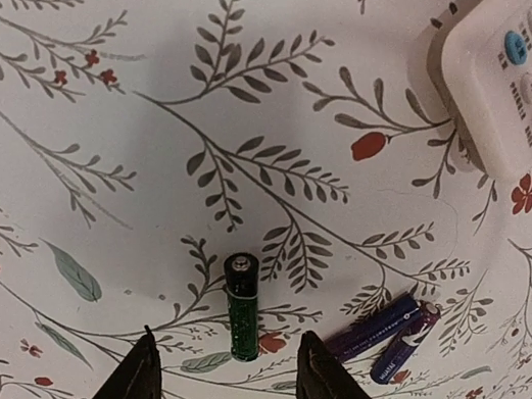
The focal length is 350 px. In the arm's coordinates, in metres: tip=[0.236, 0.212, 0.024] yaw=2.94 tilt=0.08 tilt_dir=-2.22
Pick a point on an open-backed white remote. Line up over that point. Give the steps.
Open-backed white remote: pixel (488, 55)
Spot straight below the gripper: (226, 323)
Offset right in the picture ≈ 0.062 m
Offset up in the picture ≈ 0.083 m
Picture right, in the arm's axes = (cos(yaw), sin(yaw)) = (cos(2.94), sin(2.94)) = (-0.980, 0.200)
Picture up, in the arm's axes = (-sin(yaw), cos(yaw)) = (-0.200, -0.980)
Move = offset right × picture right + offset up × picture up = 0.062 × (-0.980, 0.200) + 0.083 × (-0.200, -0.980) = (-0.077, -0.069) m
New position = tip + move = (0.236, 0.212) + (-0.077, -0.069) = (0.159, 0.143) m
Distance to move = √((-0.077)² + (-0.069)²) = 0.103 m
Lined up before moving (within 0.02 m)? 0.103 ≥ 0.02, so no
